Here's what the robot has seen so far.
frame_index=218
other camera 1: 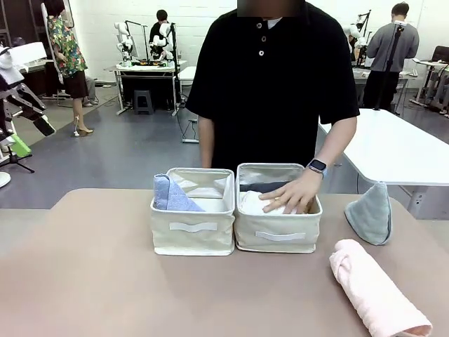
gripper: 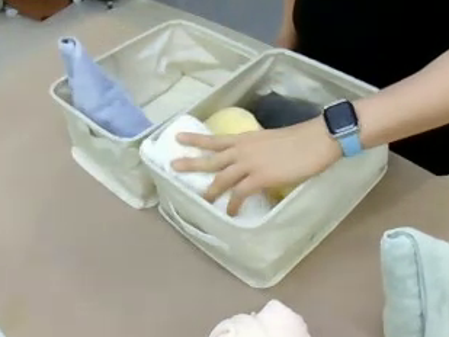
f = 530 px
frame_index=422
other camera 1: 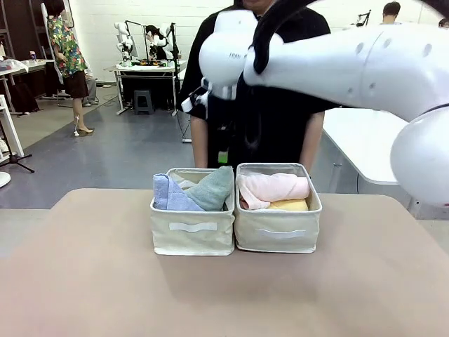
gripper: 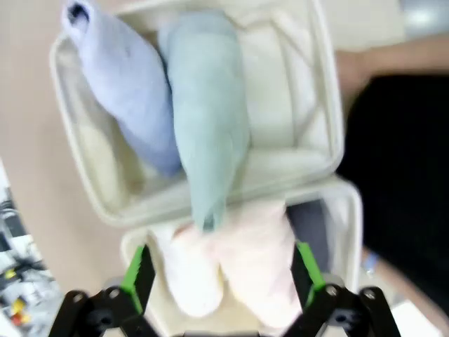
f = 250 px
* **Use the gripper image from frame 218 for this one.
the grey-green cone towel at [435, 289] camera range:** 47.7 cm
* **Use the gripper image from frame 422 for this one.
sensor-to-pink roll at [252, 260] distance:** 25.6 cm
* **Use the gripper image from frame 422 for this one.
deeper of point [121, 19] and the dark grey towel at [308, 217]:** The dark grey towel at [308, 217]
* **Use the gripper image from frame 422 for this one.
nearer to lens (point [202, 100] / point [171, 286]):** Point [202, 100]
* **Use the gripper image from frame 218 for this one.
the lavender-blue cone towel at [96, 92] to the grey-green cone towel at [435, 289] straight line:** 54.9 cm
